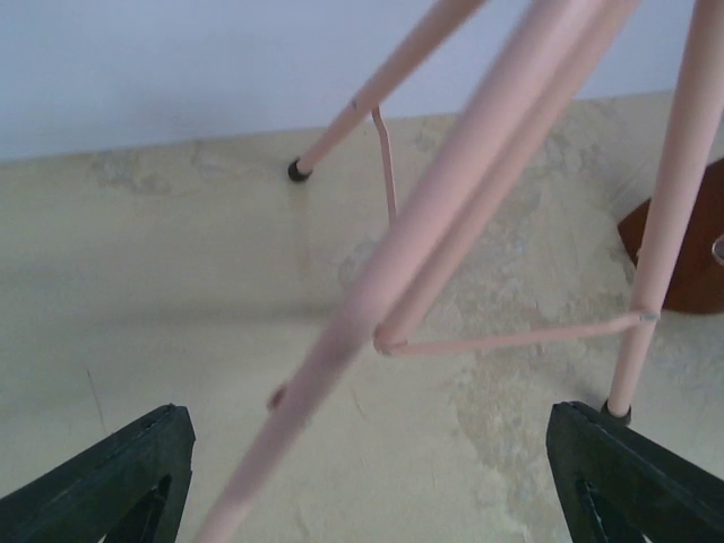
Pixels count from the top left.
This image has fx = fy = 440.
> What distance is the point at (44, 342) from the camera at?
approx. 27.3 centimeters
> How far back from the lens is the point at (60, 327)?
approx. 28.0 centimeters
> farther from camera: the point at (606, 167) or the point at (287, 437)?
the point at (606, 167)
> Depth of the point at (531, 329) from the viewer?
approx. 35.9 centimeters
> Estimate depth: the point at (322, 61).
approx. 38.6 centimeters
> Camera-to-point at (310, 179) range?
approx. 40.0 centimeters
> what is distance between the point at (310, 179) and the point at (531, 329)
approx. 23.0 centimeters
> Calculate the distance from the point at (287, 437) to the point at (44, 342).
approx. 21.6 centimeters
